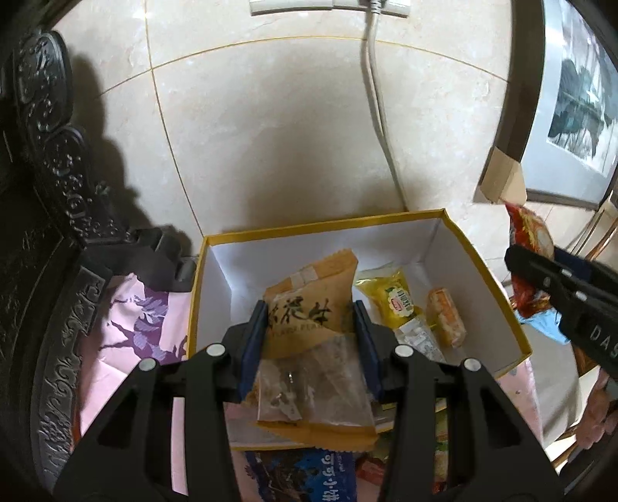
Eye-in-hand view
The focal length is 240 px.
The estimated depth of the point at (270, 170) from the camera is 11.9 in.
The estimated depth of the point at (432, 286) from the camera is 13.4 in.
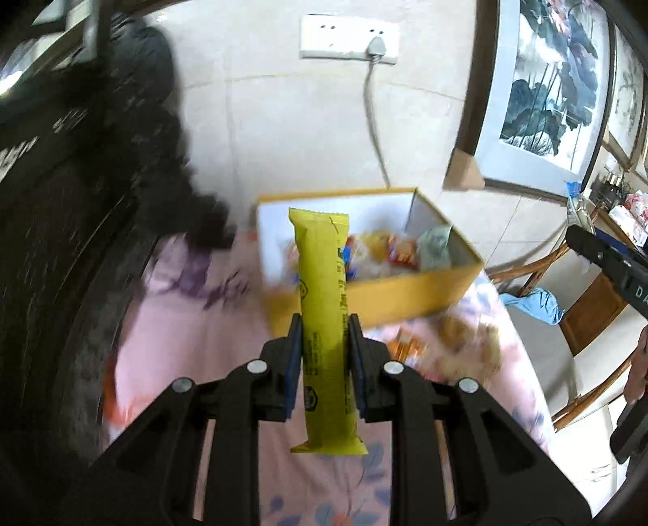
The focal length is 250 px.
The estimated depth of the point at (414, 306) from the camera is 13.9 in.
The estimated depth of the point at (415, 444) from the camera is 1.8 in.
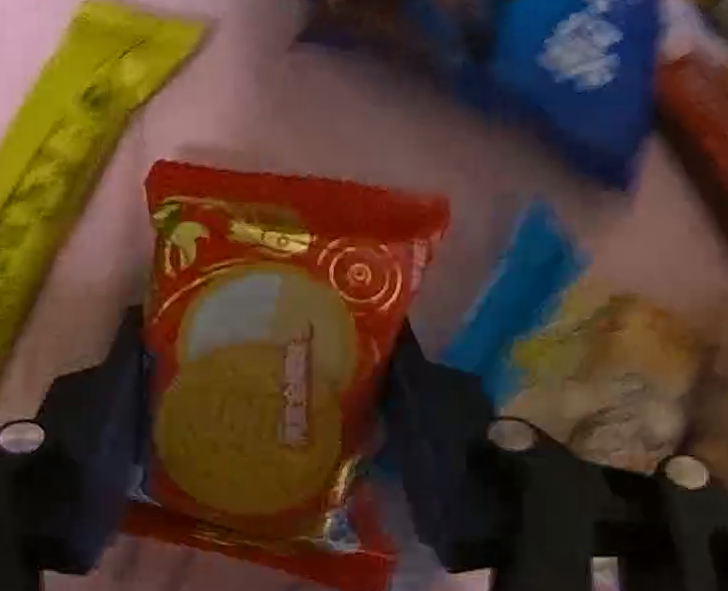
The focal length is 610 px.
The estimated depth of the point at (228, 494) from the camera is 4.2 in.
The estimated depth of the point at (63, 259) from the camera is 5.0 in.
